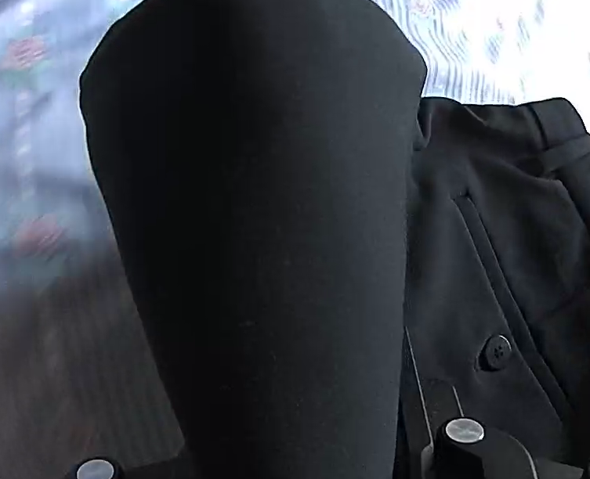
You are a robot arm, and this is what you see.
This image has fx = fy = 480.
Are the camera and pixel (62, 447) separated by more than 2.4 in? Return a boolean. true
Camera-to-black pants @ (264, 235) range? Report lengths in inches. 2.6 in
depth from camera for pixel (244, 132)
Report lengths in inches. 2.5 in
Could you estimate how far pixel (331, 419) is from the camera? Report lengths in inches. 2.5 in
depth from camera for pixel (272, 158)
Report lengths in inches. 2.6 in
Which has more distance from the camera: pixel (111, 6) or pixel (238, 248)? pixel (111, 6)
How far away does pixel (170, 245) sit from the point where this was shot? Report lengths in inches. 2.6 in
